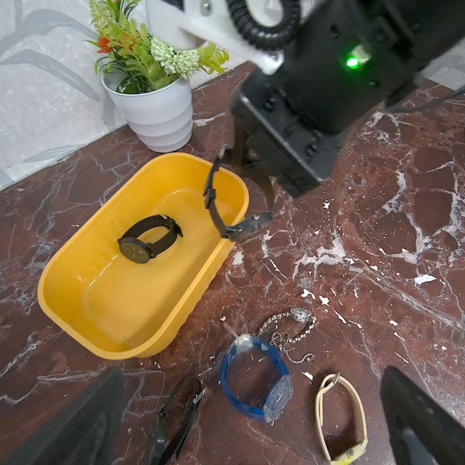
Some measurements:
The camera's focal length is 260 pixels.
> How far forward must the end effector still travel before its fingertips draw level with the storage box located at x=123, y=311 in cm? A rough figure will do. Reply in plain English.
About 19 centimetres.
> Left or right: where is the storage box located at x=123, y=311 relative to the jaws? Reply in plain English.
Going by the photo, left.
> Lateral offset, tool tip to the black watch located at x=135, y=251 in cm? A rough figure will do. Reply in plain English.
Roughly 15 centimetres to the left for the black watch located at x=135, y=251.
> Camera-to-black watch located at x=135, y=251 range in cm? A rough figure will do. Reply in plain English.
It's roughly 34 centimetres from the lens.
